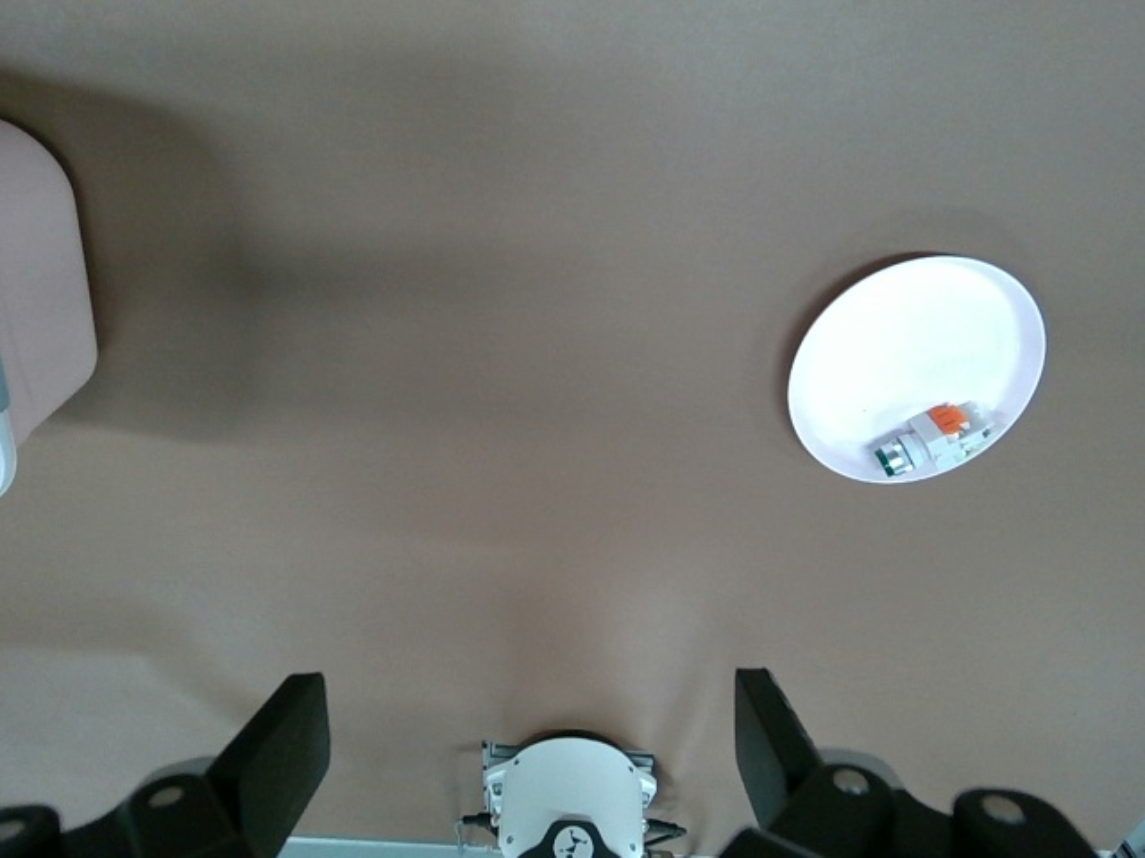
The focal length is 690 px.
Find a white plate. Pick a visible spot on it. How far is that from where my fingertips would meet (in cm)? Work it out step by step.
Where the fingertips would meet: at (530, 683), depth: about 16.4 cm
White plate: at (927, 331), depth: about 50.6 cm
Ahead = object depth - fingertip depth = 50.6 - 16.4 = 34.2 cm
Right of the fingertips: about 26.9 cm
Down from the fingertips: about -13.3 cm
Total distance = sqrt(ahead^2 + right^2 + down^2) = sqrt(34.2^2 + 26.9^2 + (-13.3)^2) = 45.5 cm
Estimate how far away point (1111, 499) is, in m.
0.586
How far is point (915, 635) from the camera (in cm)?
66.8
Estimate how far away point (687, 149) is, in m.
0.450
